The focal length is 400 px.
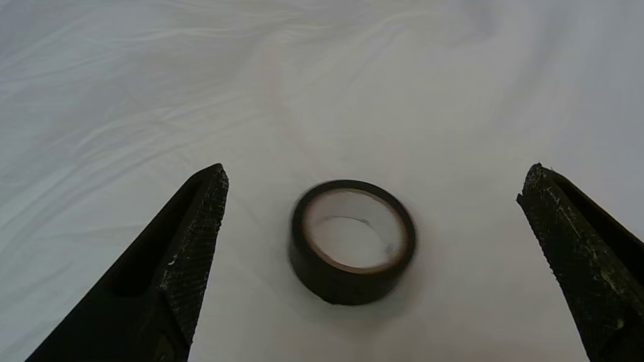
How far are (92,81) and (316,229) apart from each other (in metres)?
0.220

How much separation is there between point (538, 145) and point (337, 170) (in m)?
0.105

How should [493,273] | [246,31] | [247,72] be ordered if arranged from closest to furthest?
[493,273] → [247,72] → [246,31]

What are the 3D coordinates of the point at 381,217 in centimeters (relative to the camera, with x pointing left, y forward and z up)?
(-2.8, 18.4, -1.7)

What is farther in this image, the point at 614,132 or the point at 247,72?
the point at 247,72

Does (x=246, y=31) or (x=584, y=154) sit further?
(x=246, y=31)

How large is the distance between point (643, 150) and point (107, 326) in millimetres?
234

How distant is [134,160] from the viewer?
229 millimetres

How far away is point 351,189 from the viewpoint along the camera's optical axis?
186 millimetres

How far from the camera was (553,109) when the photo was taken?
0.682 ft

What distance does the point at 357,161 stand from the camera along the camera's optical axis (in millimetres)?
209

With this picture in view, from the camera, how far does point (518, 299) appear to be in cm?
16.3

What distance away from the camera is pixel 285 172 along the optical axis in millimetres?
209

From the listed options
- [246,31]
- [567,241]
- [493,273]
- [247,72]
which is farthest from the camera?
[246,31]

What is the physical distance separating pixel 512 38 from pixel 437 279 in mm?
162

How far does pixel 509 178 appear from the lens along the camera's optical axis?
192 millimetres

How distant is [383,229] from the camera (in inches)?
7.28

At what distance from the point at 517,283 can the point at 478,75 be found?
124 mm

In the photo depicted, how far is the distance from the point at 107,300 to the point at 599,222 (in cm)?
10.7

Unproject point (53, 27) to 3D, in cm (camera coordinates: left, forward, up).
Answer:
(23.6, 36.8, 13.5)

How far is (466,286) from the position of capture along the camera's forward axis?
0.549ft

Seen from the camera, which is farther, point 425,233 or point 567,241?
point 425,233

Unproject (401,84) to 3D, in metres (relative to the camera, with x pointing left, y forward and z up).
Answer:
(-0.048, 0.239, 0.059)
